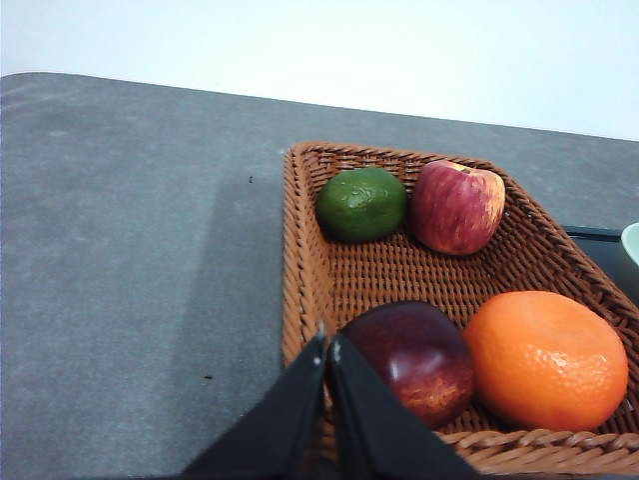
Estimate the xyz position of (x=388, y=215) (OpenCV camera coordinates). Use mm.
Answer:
(44, -18, 349)

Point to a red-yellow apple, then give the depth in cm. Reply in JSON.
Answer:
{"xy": [457, 206], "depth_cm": 33.3}

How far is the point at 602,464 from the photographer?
170 mm

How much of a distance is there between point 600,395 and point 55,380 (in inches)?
10.48

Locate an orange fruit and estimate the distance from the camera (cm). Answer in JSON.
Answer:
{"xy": [546, 358], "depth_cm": 20.8}

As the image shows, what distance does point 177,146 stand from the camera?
50.9 cm

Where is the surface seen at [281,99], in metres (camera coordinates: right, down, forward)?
(-0.080, -0.217, 0.704)

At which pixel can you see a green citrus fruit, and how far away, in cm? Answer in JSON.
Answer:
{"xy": [361, 204], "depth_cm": 33.5}

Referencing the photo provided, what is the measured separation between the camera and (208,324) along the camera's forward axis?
28.8cm

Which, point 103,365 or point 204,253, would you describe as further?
point 204,253

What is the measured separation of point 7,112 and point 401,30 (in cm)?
51.8

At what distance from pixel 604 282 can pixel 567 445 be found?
13.5 centimetres

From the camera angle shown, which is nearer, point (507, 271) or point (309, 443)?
point (309, 443)

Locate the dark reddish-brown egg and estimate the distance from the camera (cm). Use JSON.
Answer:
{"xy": [419, 360], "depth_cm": 19.5}

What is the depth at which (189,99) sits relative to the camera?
0.65 metres

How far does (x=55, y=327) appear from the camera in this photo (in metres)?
0.27

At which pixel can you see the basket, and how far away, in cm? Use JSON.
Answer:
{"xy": [399, 275], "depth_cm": 34.1}

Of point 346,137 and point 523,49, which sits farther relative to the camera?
point 523,49

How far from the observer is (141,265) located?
0.33 meters

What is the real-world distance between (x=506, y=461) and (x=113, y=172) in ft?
1.35

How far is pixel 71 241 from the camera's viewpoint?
0.34m

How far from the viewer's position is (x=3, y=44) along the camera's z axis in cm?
63.3
